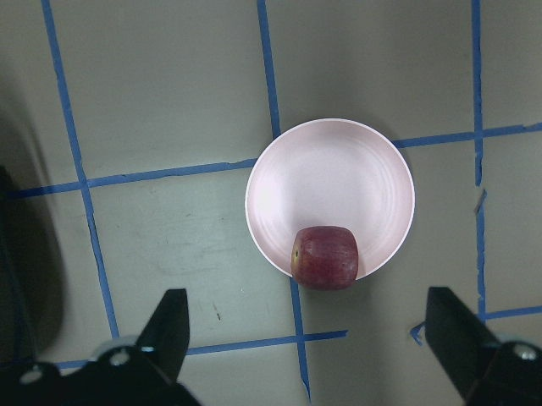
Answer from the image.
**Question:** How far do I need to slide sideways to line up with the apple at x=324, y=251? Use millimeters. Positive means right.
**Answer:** 32

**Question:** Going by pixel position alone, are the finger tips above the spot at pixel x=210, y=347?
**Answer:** Yes.

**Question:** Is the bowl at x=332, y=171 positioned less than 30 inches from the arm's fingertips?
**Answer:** Yes.

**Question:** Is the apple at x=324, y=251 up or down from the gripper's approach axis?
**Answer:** down

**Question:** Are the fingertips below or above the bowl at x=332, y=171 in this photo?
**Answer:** Below.

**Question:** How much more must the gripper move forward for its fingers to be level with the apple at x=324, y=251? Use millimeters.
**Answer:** 250

